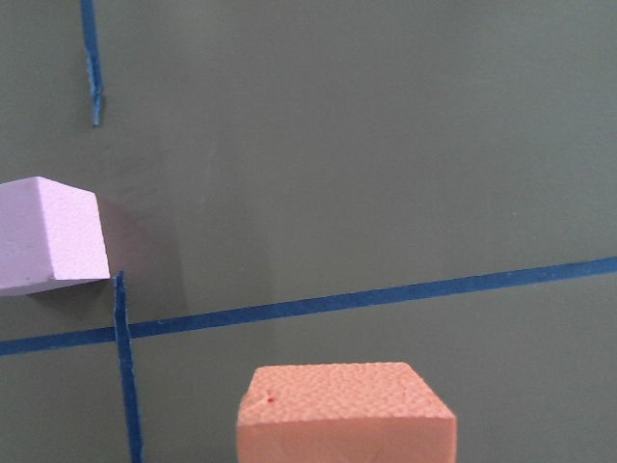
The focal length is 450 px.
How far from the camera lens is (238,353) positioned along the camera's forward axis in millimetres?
295

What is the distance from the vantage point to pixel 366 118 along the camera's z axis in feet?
1.004

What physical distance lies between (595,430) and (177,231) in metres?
0.297

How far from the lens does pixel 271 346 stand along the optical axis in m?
0.295

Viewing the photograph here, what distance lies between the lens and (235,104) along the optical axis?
1.025ft

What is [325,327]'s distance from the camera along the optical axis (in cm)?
29.4

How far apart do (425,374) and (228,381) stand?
128 mm

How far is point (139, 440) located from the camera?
29.3 centimetres

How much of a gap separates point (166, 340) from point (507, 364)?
22.2cm

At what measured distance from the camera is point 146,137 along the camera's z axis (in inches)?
12.36

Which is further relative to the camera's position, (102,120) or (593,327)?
(102,120)

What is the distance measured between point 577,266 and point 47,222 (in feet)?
1.064

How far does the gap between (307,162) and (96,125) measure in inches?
5.96

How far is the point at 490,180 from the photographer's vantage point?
29.7cm

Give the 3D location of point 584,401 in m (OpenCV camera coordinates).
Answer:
(0.173, 0.105, 0.281)

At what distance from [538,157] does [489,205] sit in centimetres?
4.6

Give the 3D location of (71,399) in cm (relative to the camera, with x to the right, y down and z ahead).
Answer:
(-15.8, 11.0, 29.8)

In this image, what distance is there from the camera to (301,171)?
0.305 metres

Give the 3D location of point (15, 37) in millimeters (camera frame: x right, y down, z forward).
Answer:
(-215, -144, 326)
